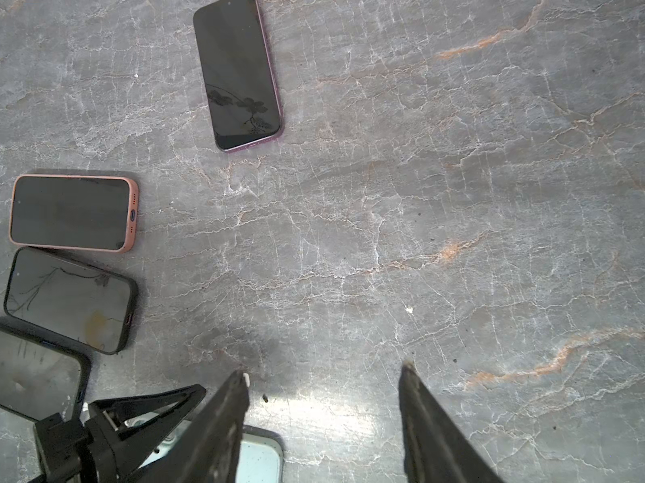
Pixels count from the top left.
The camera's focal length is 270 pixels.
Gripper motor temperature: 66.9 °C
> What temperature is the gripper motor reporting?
66.9 °C
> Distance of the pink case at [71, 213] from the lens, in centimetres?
From the viewpoint of this photo, the pink case at [71, 213] is 28.9 centimeters away.
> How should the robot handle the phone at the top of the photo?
Grip it gently by its side edges and avoid pressing on the screen.
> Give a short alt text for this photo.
Phones on a table below a robot gripper
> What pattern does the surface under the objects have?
Marble-like veins and cracks
